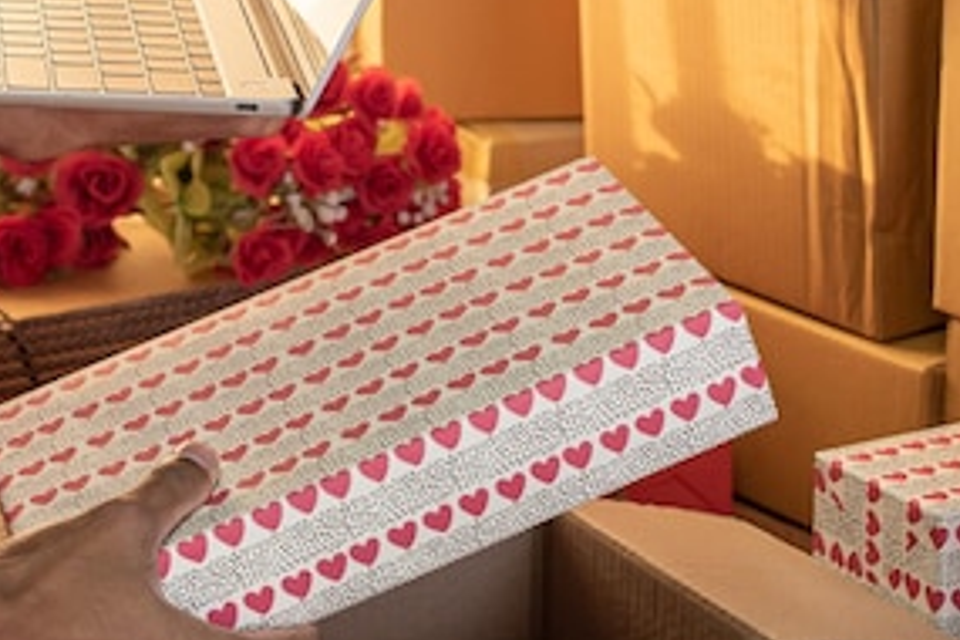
1. Which of the two, the gift box with heart pattern at x=405, y=402 or the bouquet of red roses at x=173, y=193, is further from the camera?
the bouquet of red roses
2. Please estimate how far the bouquet of red roses at x=173, y=193 lies from the laptop keyboard at x=75, y=15. In centimeters, please. Say it as you would aloud.
forty-nine centimetres
3. How far does the camera sit from the laptop keyboard (centimeters)? Say it as you would aloud.
one hundred sixty-four centimetres
4. the depth at the small red gift box at x=944, y=577 (centimeters)? Say it as you would aloud.
one hundred sixty-four centimetres
